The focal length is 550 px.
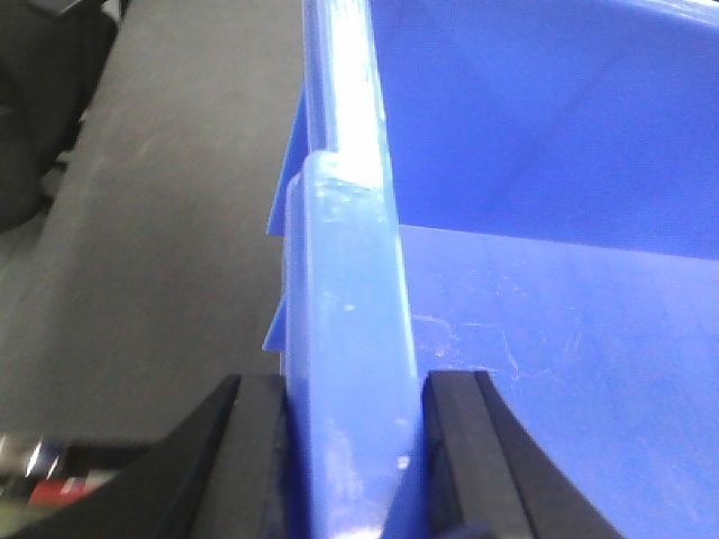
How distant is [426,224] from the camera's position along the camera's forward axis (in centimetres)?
35.2

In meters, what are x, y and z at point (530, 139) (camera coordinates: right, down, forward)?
(0.095, -0.054, 0.288)

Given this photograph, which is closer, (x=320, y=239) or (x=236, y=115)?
(x=320, y=239)

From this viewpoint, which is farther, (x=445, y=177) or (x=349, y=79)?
(x=445, y=177)

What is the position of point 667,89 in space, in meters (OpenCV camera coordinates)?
(0.148, -0.072, 0.257)

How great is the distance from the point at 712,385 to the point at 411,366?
0.304 meters

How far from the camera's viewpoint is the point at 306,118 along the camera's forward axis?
0.183 metres

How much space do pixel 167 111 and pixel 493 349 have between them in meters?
0.486

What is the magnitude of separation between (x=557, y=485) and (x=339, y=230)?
0.065 metres

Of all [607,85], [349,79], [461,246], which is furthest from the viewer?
[461,246]

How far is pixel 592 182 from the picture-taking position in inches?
12.60

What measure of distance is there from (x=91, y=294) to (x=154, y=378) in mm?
98

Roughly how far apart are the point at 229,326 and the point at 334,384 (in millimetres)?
404

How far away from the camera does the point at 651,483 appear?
30.5 cm

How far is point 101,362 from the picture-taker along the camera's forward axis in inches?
17.47

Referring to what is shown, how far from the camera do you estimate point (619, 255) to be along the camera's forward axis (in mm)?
382

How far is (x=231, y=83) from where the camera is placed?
2.276ft

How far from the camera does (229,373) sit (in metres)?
0.462

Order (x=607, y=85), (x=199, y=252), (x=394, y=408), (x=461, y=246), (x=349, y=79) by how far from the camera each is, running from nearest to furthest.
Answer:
(x=394, y=408), (x=349, y=79), (x=607, y=85), (x=461, y=246), (x=199, y=252)

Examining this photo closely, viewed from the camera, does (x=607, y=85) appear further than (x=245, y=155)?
No

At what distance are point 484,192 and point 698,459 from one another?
0.195 meters

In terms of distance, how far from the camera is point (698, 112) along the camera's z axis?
0.272m

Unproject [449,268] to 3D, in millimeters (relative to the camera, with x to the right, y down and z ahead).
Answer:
(64, 15, 342)
